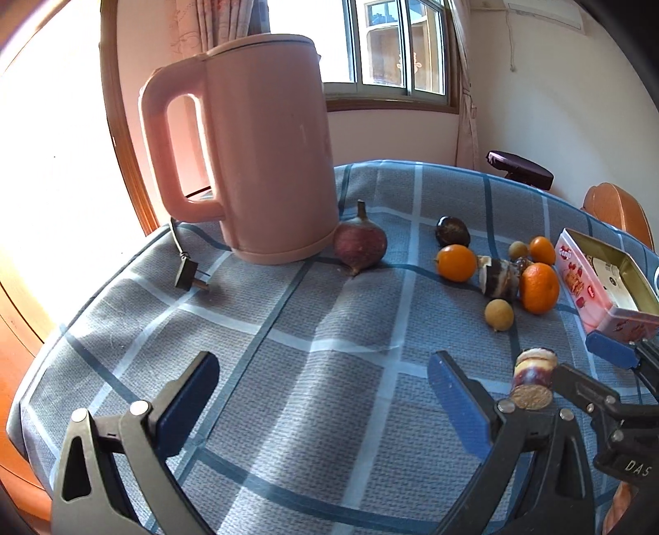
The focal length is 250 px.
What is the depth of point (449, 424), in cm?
12.4
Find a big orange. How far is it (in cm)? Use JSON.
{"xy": [456, 261], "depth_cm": 20.6}
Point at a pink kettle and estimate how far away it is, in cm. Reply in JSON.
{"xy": [255, 89], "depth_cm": 15.7}
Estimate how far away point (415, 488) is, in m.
0.097
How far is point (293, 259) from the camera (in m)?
0.262
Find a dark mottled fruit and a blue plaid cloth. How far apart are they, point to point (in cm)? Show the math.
Dark mottled fruit: at (360, 242), depth ≈ 21.9 cm
Blue plaid cloth: at (323, 429), depth ≈ 12.9 cm
Offset across the image ≈ 12.5 cm
Depth offset = 21.9 - 12.9 = 9.0 cm
Total distance = √(offset across the image² + depth offset²) = √(12.5² + 9.0²) = 15.4 cm
